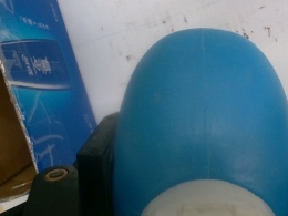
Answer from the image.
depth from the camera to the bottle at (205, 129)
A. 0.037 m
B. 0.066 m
B.
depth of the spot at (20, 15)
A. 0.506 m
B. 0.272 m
B.
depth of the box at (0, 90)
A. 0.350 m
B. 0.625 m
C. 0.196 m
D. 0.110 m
A.
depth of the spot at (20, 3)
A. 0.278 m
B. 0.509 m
A.
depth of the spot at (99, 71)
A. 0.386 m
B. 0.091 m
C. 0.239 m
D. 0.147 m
A.
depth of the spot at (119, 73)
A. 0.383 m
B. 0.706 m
A.
